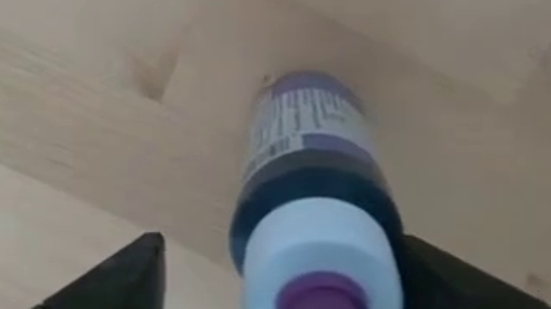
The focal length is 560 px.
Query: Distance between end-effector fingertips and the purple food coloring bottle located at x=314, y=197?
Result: about 0.017 m
